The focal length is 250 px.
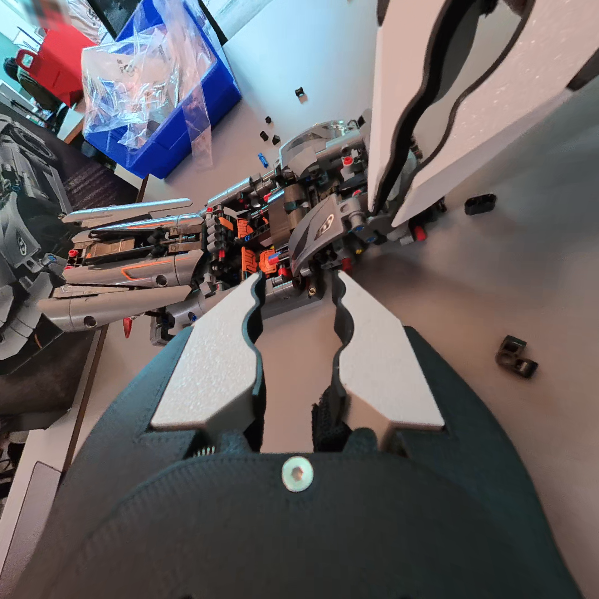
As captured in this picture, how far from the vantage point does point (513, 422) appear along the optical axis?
0.12 metres

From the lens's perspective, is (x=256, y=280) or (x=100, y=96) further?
(x=100, y=96)

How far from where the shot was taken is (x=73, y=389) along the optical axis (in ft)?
1.18

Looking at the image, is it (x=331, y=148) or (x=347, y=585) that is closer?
(x=347, y=585)

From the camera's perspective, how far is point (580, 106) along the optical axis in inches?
5.67

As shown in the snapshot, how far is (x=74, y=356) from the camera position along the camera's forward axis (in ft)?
1.20

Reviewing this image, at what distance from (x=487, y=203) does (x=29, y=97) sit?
4967 mm

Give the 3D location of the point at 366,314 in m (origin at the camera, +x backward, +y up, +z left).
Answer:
(-0.098, -0.006, -0.026)

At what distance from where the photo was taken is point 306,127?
26.7 cm

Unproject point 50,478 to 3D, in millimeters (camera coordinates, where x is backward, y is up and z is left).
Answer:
(-329, -235, 327)

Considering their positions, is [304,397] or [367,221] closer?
[367,221]

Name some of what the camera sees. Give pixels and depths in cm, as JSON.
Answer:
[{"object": "pale table", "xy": [454, 291], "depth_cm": 15.0}, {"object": "grey lego car model", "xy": [246, 233], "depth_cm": 22.1}, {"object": "blue bin", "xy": [181, 129], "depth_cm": 35.7}]

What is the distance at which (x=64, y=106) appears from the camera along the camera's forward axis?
2266 mm

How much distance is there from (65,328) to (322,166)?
0.22 m

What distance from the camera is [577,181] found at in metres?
0.14

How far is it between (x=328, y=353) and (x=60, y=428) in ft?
1.39

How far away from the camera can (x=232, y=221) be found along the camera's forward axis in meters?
0.22
